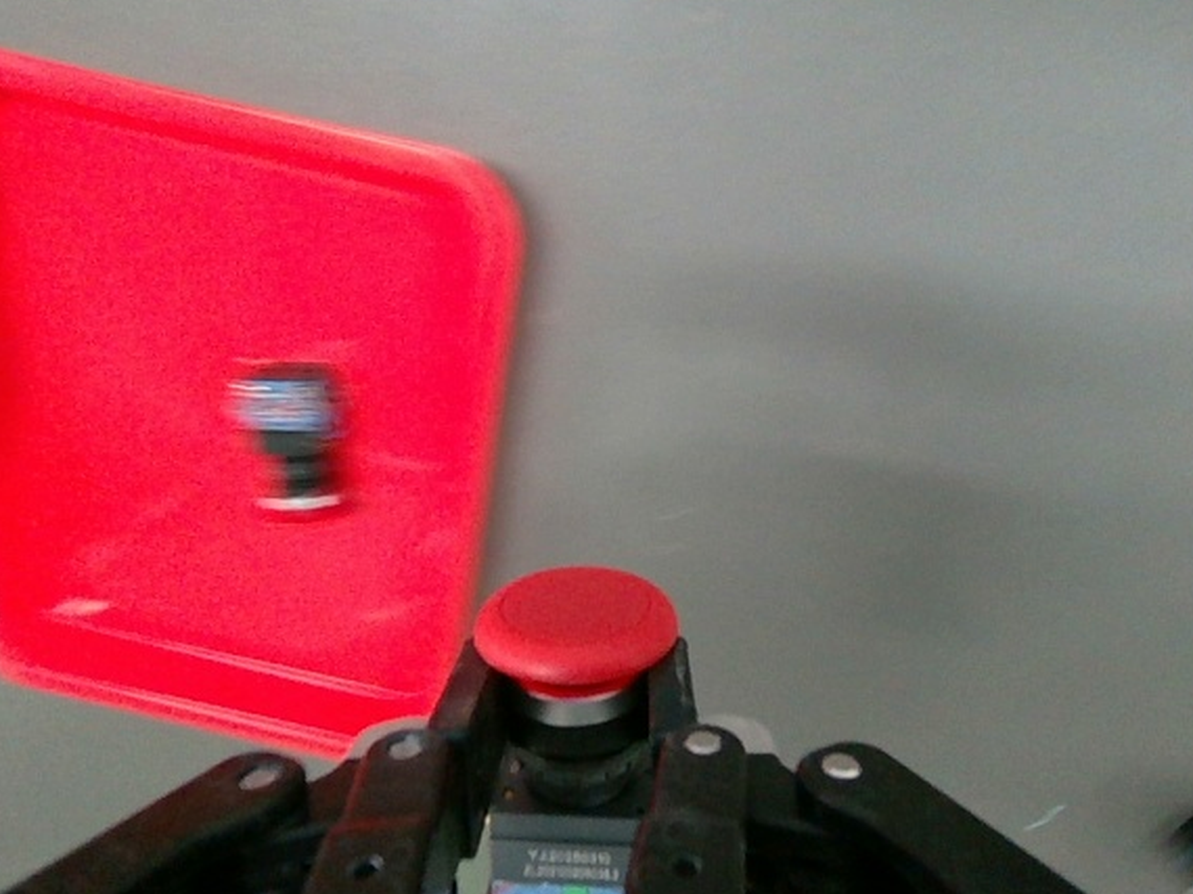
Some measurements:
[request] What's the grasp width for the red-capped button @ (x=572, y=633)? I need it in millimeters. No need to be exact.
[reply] Approximately 39 mm.
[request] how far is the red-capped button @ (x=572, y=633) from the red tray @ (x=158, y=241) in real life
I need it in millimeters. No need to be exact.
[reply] Approximately 321 mm.
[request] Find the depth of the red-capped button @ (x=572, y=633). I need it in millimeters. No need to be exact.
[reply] Approximately 153 mm.
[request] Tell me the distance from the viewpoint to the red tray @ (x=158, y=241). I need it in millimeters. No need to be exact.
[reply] Approximately 370 mm.
